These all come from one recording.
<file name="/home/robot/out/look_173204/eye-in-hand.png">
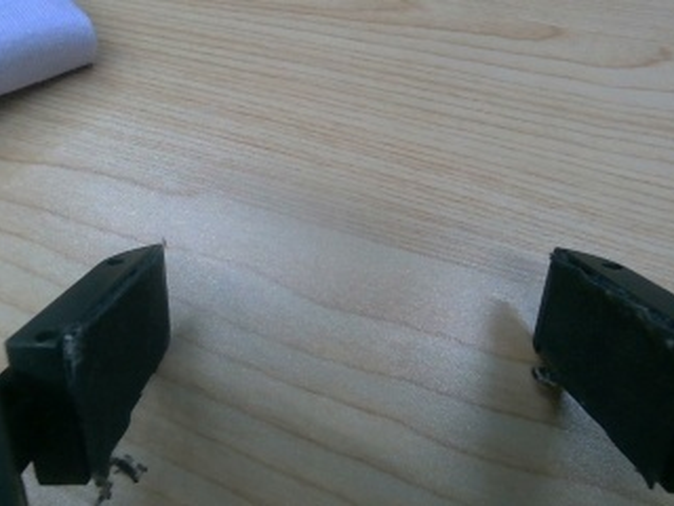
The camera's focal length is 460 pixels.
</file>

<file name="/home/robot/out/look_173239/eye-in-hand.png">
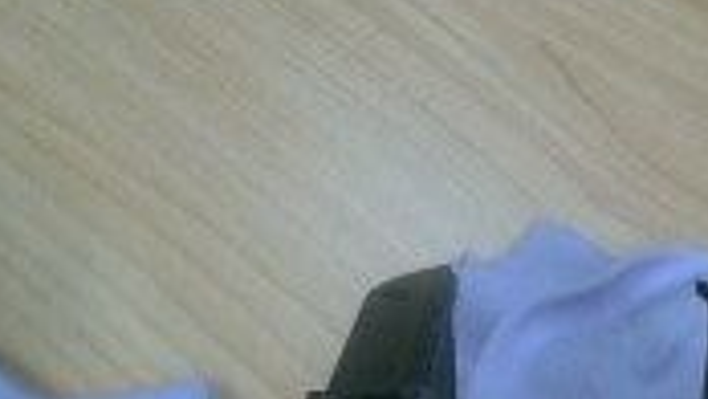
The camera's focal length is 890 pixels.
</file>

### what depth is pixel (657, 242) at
It's 20.3 cm away.

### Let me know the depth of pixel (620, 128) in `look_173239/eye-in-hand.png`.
22.3 cm.

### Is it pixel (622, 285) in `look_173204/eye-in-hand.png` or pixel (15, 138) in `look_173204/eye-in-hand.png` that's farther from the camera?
Pixel (15, 138) in `look_173204/eye-in-hand.png` is deeper.

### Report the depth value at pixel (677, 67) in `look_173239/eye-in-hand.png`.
Somewhere near 23.3 cm.

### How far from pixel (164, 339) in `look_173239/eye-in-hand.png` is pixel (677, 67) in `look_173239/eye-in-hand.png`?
Looks like 14.8 cm.

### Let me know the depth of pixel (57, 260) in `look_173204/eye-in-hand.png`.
The camera is 10.5 cm from pixel (57, 260) in `look_173204/eye-in-hand.png`.

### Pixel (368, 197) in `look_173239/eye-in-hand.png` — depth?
About 22.0 cm.

